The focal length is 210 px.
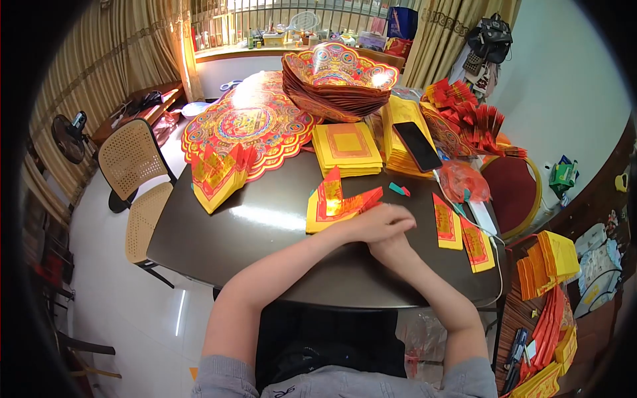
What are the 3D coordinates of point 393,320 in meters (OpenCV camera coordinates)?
(0.205, 0.401, 0.588)

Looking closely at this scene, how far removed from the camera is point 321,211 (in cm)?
45.6

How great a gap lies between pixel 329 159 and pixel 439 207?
0.334 m

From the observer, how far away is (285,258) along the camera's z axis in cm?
30.7

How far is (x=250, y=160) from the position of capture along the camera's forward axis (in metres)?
0.490

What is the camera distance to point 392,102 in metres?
0.654

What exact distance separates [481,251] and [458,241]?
81 mm

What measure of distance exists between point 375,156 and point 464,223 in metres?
0.319

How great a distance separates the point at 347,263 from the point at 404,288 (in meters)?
0.145

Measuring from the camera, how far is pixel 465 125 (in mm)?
589

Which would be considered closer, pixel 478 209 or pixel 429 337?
pixel 478 209

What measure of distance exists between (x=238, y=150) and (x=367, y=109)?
37.9 cm

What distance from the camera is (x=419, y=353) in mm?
831

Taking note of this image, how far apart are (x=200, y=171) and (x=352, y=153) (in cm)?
40.4

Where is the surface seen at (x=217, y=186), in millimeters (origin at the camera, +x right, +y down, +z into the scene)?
(-273, -38, 429)

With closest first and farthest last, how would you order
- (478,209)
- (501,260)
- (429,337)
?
1. (501,260)
2. (478,209)
3. (429,337)

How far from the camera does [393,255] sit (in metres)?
0.350

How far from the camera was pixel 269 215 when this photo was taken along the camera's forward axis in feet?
7.829

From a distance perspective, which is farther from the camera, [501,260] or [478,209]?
[478,209]

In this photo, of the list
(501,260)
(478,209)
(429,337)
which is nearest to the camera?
(501,260)

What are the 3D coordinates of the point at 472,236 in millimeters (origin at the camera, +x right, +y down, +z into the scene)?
(384, 92, 463)

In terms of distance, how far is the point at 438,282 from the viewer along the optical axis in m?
0.325

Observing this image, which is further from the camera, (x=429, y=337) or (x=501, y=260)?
(x=429, y=337)
